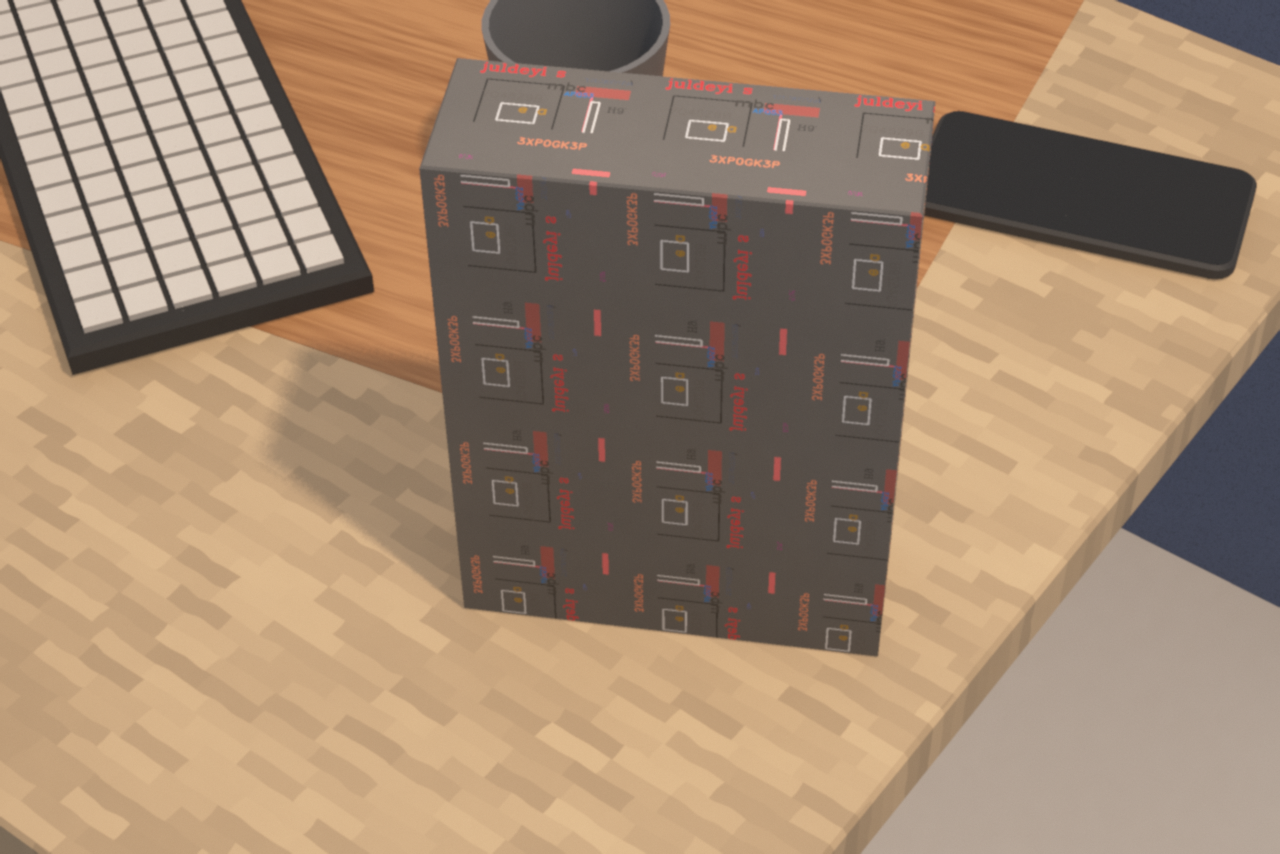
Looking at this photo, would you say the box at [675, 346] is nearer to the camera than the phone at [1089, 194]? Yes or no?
Yes

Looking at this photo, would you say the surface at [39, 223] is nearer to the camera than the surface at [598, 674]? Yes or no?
No

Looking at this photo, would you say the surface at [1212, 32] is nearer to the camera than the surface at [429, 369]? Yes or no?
No

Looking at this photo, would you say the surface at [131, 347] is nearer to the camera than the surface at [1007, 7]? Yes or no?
Yes

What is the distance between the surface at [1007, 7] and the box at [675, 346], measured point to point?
Looks like 0.443 metres.

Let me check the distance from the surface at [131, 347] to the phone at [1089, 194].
Best guess: 0.416 metres.

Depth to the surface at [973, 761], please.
I'd say 1.749 metres.

